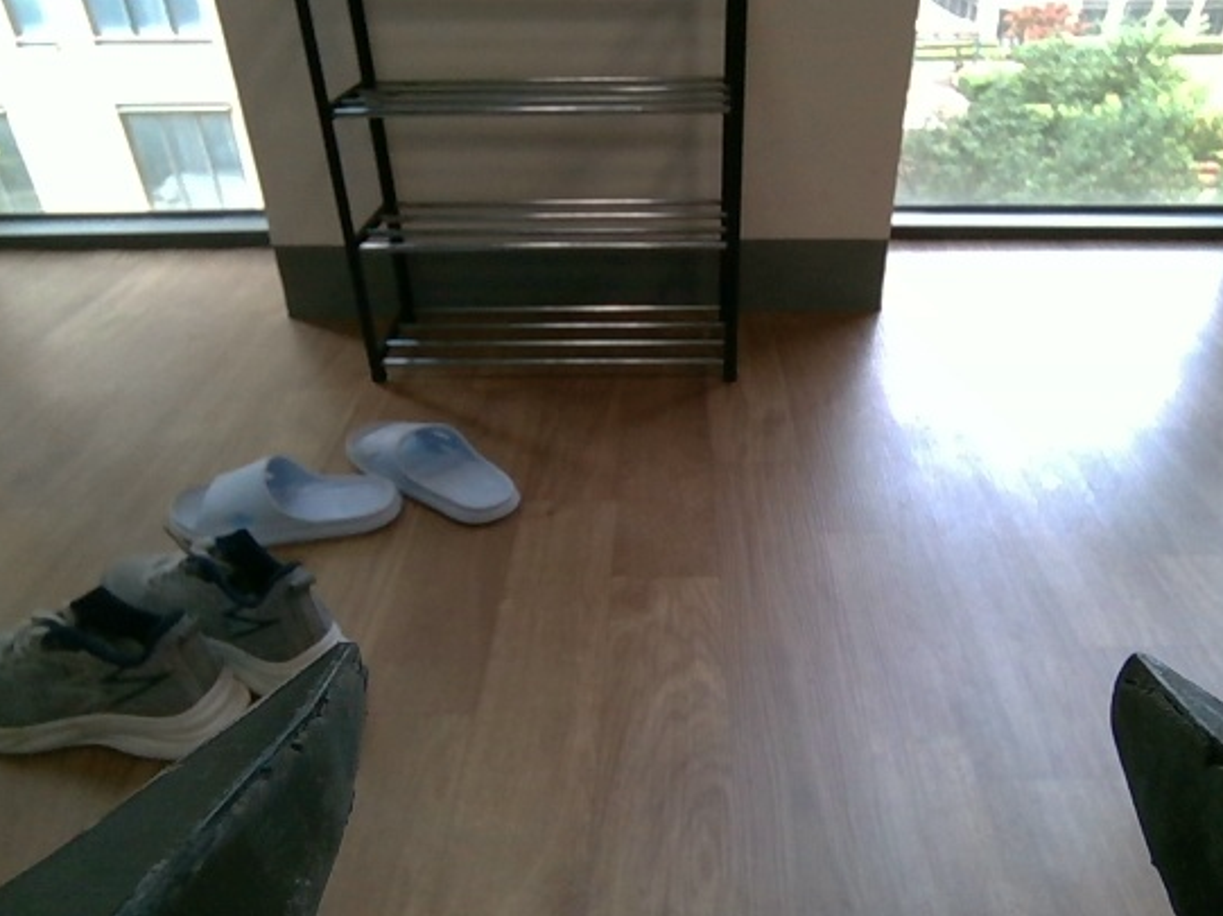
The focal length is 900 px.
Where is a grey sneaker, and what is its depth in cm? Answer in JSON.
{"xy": [102, 672], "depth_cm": 68.5}
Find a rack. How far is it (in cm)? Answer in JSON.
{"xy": [679, 338], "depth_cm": 133.3}
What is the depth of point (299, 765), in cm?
8.2
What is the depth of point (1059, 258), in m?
1.620
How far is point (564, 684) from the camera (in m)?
0.779
